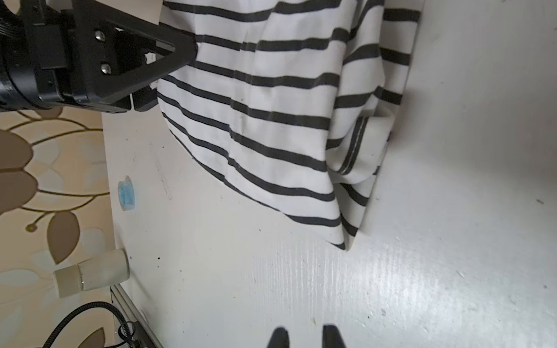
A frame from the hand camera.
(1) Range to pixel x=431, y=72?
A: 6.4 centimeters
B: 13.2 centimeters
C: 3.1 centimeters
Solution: B
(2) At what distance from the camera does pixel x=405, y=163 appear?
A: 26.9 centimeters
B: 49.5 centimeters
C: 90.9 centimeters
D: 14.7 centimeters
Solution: D
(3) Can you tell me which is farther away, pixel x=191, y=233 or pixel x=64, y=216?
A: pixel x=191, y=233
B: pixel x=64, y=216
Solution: B
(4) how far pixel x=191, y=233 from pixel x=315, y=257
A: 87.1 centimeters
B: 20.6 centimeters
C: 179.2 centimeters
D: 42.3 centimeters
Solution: B
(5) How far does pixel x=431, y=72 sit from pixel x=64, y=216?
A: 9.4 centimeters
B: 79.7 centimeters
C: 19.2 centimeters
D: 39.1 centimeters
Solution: B
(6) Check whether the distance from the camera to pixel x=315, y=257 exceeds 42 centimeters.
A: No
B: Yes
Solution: A
